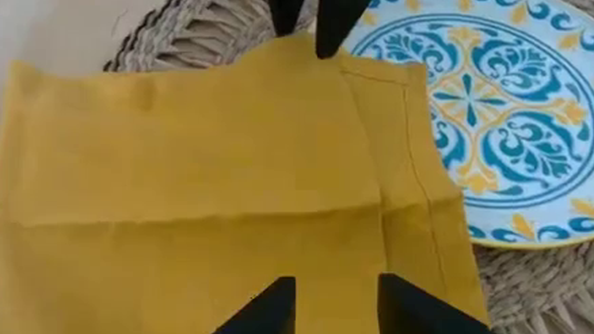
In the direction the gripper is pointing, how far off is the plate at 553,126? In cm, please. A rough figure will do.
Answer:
15 cm
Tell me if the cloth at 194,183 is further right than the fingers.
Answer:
No
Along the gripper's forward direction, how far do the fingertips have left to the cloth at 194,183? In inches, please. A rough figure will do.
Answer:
5 in
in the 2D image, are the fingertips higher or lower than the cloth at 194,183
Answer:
Lower
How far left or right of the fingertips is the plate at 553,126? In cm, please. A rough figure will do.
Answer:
Right by 13 cm
